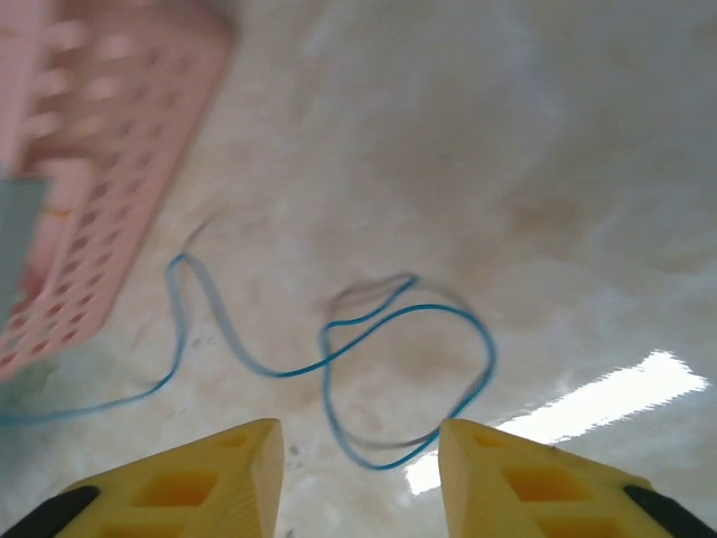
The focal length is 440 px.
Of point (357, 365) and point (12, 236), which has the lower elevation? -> point (357, 365)
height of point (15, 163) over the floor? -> roughly 8.2 cm
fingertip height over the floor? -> roughly 8.3 cm
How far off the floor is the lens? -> roughly 15.9 cm
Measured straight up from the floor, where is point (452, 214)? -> roughly 0.0 cm
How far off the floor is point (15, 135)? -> roughly 8.4 cm
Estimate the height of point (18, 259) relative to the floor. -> roughly 7.3 cm
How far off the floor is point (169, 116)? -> roughly 2.0 cm
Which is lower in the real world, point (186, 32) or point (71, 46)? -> point (186, 32)
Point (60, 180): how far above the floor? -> roughly 6.2 cm
